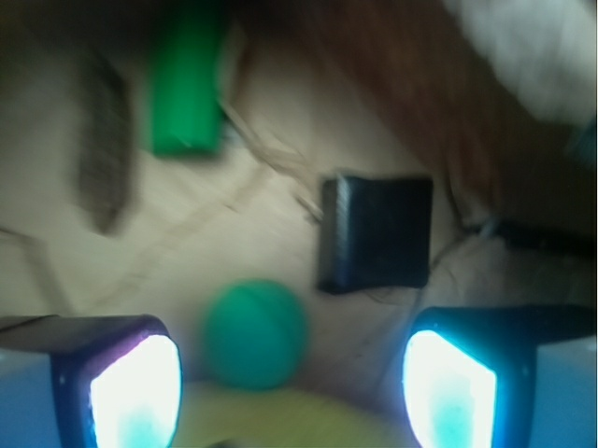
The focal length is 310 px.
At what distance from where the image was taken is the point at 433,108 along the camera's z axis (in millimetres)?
175

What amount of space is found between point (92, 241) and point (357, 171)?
140 millimetres

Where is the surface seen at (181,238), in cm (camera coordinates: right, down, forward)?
(-5.1, 0.5, 15.3)

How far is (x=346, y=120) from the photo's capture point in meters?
0.17

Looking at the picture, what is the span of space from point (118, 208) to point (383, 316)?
150mm

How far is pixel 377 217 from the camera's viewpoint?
16.2cm

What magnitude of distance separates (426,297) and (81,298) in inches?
7.17

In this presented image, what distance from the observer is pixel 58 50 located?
0.468 feet

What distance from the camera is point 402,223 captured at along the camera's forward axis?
0.540ft

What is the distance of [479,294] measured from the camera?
0.18 meters

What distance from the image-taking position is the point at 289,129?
0.16 meters

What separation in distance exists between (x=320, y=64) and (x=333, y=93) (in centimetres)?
1.8

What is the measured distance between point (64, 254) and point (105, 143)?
5.8 centimetres

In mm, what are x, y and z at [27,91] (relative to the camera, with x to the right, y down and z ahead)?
(-127, -68, 140)

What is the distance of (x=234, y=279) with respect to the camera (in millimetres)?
156

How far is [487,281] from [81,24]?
0.27 metres

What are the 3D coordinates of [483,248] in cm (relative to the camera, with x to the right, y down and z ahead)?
(12.1, 1.3, 18.2)

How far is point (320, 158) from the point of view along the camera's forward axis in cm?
16.3
